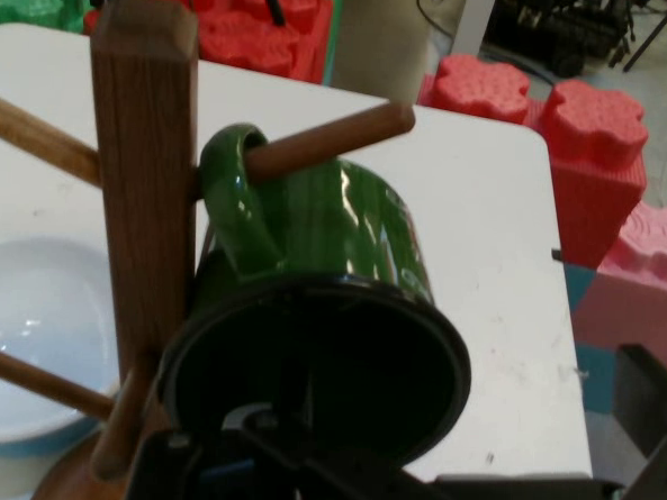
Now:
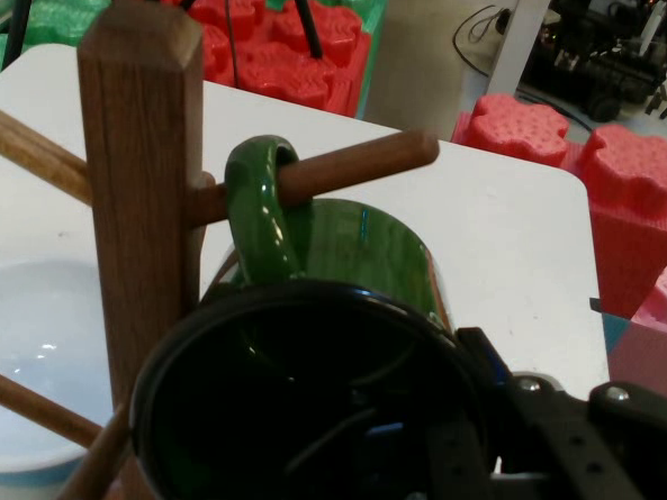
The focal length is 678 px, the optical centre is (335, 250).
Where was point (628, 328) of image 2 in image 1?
[593, 279]
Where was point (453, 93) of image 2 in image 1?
[419, 55]
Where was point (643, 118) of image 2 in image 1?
[607, 72]
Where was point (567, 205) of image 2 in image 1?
[529, 161]
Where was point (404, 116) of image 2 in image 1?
[369, 79]
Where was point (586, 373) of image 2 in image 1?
[550, 325]
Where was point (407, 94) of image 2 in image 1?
[373, 58]
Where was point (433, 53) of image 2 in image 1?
[397, 15]
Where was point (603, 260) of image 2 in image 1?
[567, 213]
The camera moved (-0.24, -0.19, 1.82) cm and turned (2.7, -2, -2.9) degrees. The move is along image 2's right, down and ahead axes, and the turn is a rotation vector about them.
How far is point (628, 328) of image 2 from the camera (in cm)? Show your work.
Same point in image 1: (593, 279)
Lens distortion: small
With the camera's turn undone = (593, 279) rotated by (-2.7, 2, 2.9) degrees = (619, 326)
Parallax in x = 619 − 628 = -9 px, too small to triangulate
Depth by eye ≈ 92.3 cm
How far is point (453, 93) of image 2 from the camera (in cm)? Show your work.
Same point in image 1: (419, 55)
Lens distortion: small
With the camera's turn undone = (419, 55) rotated by (-2.7, 2, 2.9) degrees = (451, 93)
Parallax in x = 451 − 453 = -2 px, too small to triangulate
Depth by eye ≈ 195.4 cm
